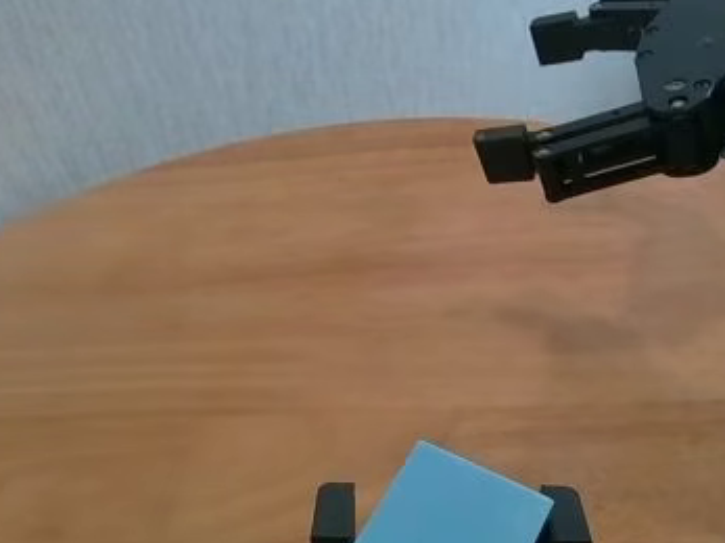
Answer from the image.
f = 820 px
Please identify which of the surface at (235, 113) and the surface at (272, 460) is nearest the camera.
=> The surface at (272, 460).
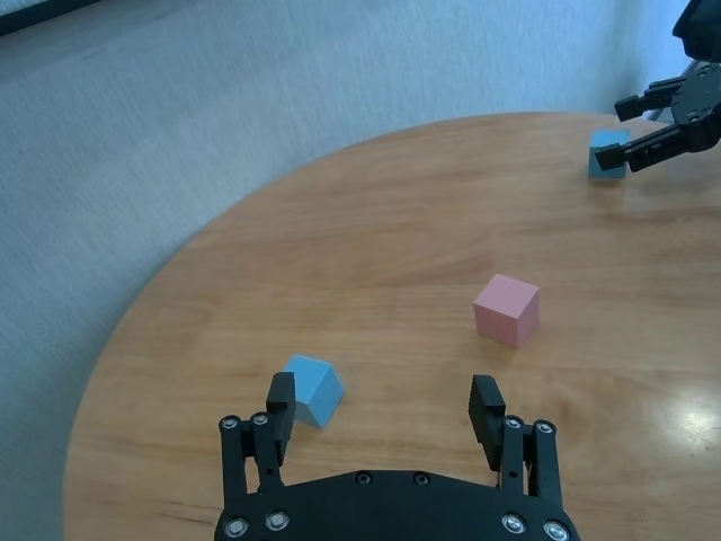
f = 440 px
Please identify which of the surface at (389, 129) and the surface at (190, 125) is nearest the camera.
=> The surface at (190, 125).
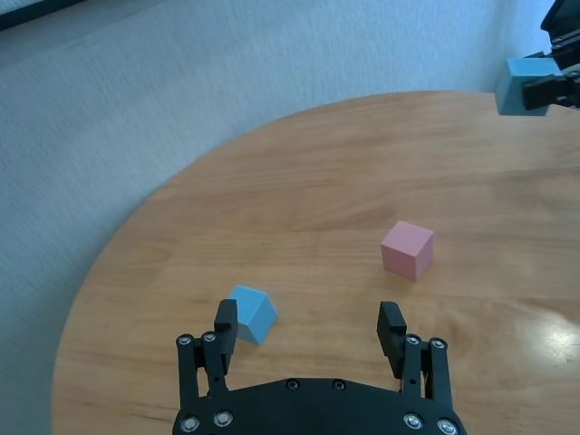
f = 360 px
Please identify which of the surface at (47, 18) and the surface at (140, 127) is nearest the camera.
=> The surface at (47, 18).
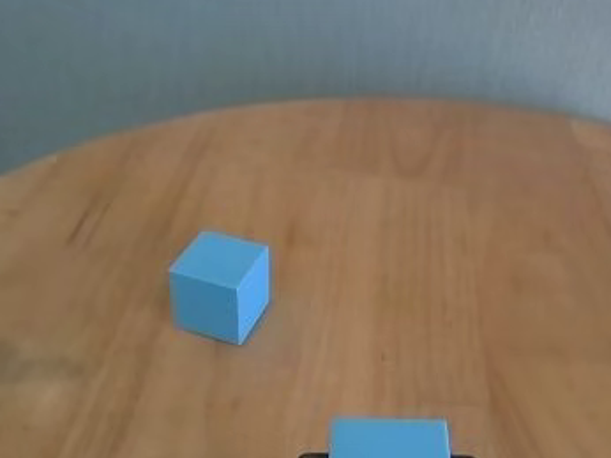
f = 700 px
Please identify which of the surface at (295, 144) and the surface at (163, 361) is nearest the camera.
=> The surface at (163, 361).
